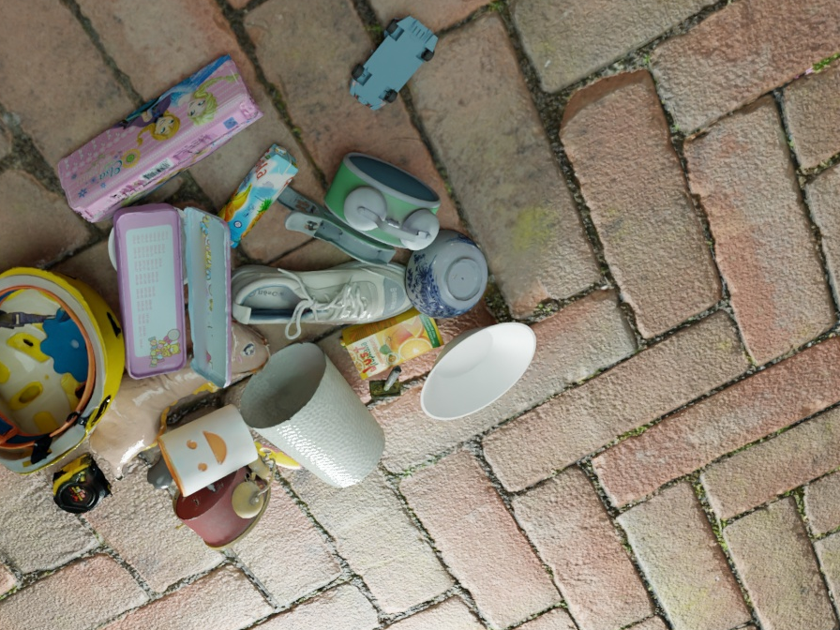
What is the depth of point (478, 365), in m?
1.109
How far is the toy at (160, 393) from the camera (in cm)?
111.0
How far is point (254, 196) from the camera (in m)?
0.973
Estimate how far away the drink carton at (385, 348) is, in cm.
111.1
